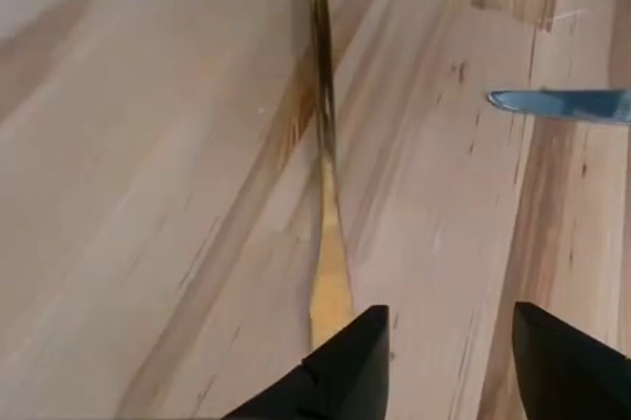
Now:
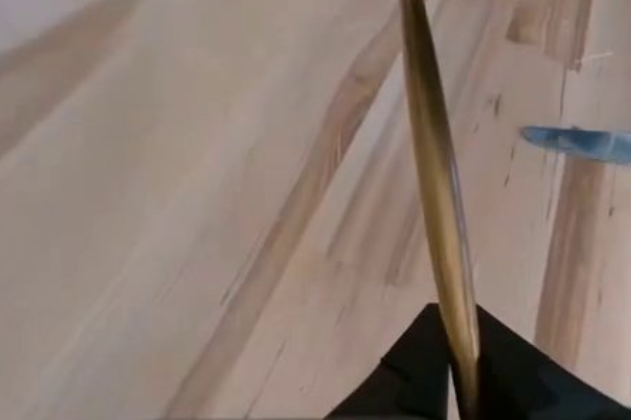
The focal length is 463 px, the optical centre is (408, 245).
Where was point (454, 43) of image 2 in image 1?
[416, 14]
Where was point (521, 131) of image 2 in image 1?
[486, 96]
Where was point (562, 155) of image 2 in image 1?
[530, 117]
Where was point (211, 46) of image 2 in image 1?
[168, 38]
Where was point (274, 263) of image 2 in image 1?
[232, 243]
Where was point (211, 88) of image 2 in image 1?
[169, 79]
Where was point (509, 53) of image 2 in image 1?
[474, 18]
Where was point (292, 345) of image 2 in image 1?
[251, 321]
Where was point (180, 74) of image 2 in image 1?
[138, 68]
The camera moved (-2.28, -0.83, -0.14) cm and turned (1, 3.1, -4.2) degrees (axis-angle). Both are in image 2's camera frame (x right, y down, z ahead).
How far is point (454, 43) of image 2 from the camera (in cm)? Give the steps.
Match in image 1: (416, 14)
Lens distortion: small
Corrected for the turn = (416, 14) rotated by (-1, -3.1, 4.2) degrees = (407, 24)
Shift in x = 407 - 454 = -47 px
Pixels from centre = 407 - 408 = -1 px
Depth = (focal length * move right - pixels from centre * move ahead) / shift = (463 * (-2.28) - (-1) * (-0.14)) / (-47) = (-1055.64 - 0.14) / (-47) = -1055.78 / (-47) = 22.5 cm
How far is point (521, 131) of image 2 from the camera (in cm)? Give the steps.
Match in image 1: (486, 96)
Lens distortion: small
Corrected for the turn = (486, 96) rotated by (-1, -3.1, 4.2) degrees = (470, 111)
Shift in x = 470 - 521 = -51 px
Pixels from centre = 470 - 408 = 62 px
Depth = (focal length * move right - pixels from centre * move ahead) / shift = (463 * (-2.28) - 62 * (-0.14)) / (-51) = (-1055.64 - (-8.68)) / (-51) = -1046.96 / (-51) = 20.5 cm
